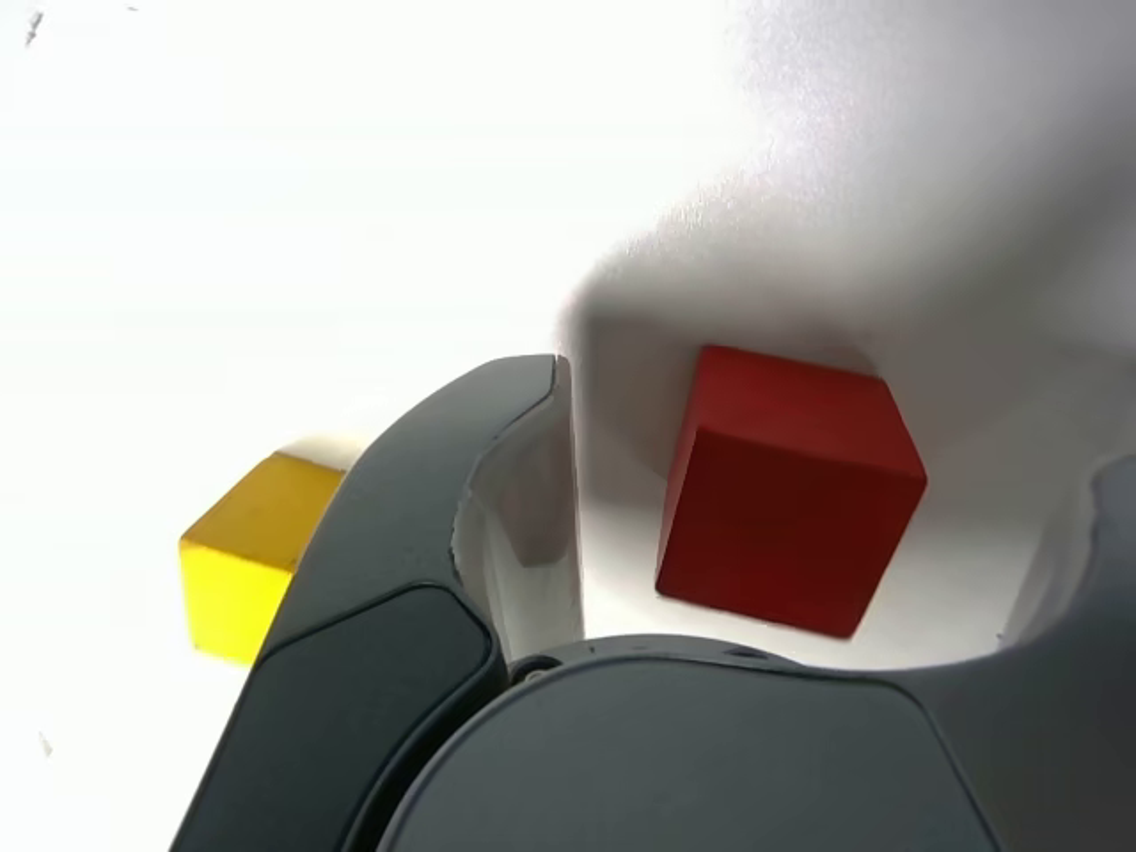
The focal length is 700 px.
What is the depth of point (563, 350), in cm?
16.3
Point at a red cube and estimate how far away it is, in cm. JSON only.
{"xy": [799, 480], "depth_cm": 12.2}
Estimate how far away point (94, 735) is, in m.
0.300
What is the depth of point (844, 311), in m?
0.145
